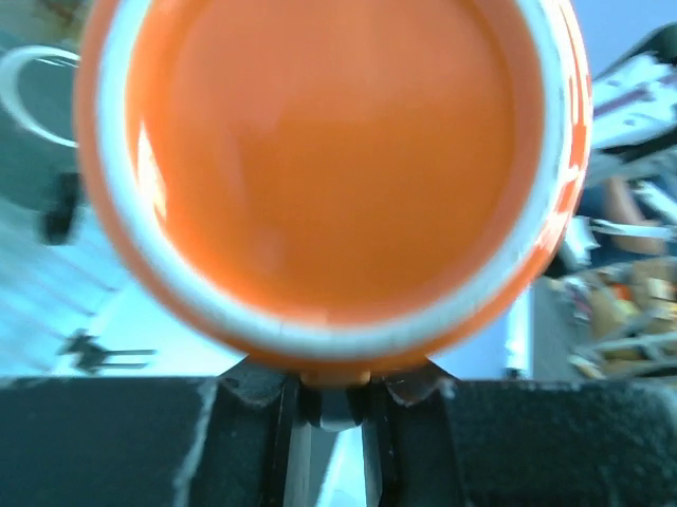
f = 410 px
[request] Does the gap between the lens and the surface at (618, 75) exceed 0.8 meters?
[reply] No
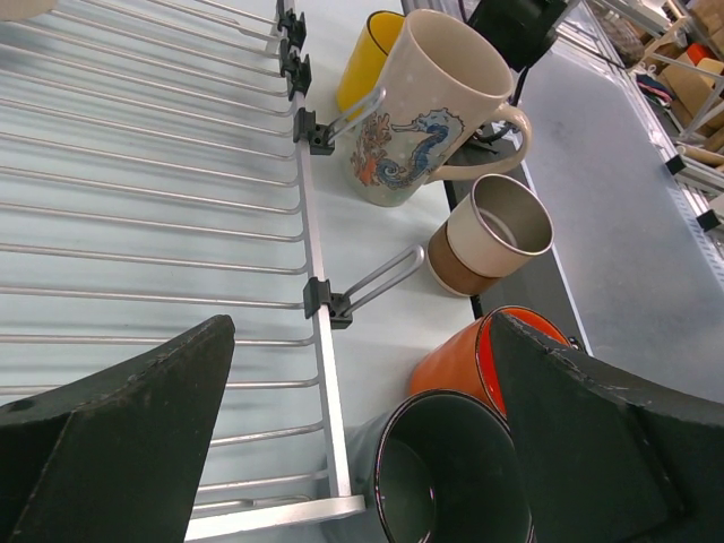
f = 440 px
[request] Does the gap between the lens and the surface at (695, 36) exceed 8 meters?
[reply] No
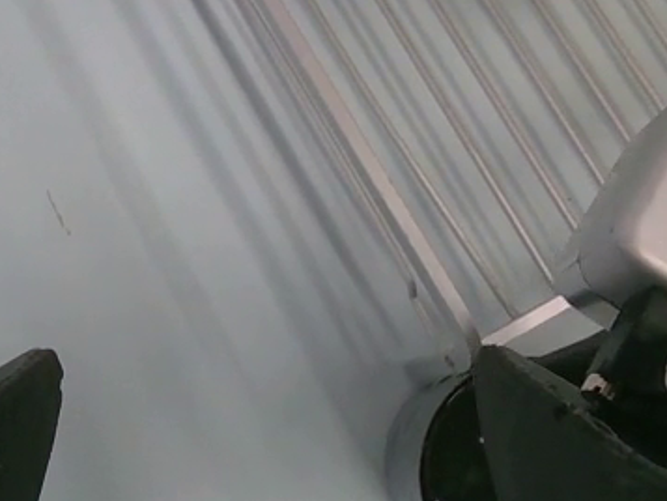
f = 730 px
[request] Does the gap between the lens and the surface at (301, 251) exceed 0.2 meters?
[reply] Yes
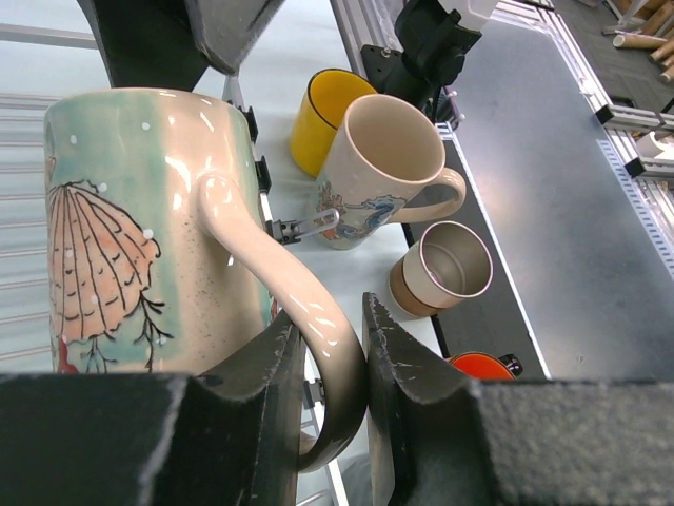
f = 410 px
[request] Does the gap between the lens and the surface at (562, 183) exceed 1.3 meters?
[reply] No
